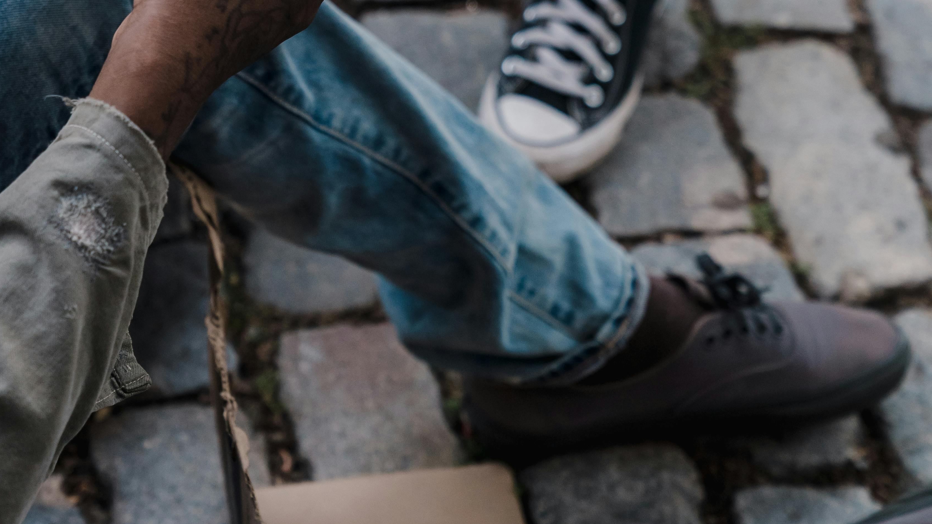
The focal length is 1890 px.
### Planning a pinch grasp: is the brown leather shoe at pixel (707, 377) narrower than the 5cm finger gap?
No.

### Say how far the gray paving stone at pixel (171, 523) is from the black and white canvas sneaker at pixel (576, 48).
42.2cm.

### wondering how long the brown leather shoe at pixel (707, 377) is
27.8cm.

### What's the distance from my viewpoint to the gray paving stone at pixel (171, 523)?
116.4cm.

